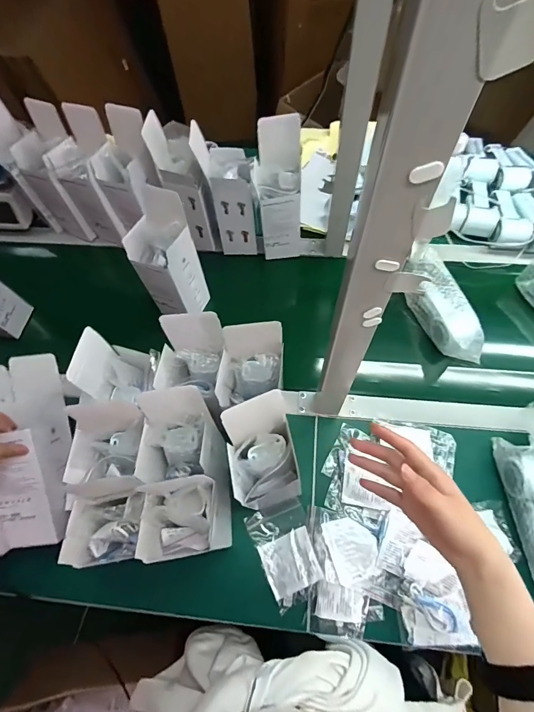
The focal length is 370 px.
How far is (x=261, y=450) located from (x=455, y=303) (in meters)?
0.434

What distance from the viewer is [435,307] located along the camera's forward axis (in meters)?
0.638

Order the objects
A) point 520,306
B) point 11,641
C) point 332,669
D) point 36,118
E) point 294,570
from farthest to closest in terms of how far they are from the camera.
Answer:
point 11,641, point 520,306, point 36,118, point 294,570, point 332,669

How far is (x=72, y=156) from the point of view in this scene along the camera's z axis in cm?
66.1

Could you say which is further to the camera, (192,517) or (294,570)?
(294,570)

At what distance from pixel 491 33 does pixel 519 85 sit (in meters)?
1.062

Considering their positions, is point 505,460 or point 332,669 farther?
point 505,460

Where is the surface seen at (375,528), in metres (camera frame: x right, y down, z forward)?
(0.157, 0.249, 0.530)

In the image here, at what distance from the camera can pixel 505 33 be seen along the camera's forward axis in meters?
0.148

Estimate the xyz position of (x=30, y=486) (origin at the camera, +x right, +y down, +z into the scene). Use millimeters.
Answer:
(-313, 173, 485)

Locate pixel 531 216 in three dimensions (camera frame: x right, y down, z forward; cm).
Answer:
(52.9, -27.9, 73.2)

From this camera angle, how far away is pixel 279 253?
75.4cm

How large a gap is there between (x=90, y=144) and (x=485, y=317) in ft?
3.550

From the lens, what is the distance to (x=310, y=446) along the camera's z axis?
0.598 meters

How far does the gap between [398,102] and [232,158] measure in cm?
51.9

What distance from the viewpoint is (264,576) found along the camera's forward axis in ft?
1.706

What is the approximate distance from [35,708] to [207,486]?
0.804m

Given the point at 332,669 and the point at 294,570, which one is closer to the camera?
the point at 332,669

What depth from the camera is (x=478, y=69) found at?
6.34 inches

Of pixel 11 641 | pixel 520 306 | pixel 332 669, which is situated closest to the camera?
pixel 332 669

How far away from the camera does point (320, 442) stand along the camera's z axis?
598 millimetres

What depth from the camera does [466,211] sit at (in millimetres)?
731

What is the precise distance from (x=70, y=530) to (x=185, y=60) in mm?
2012
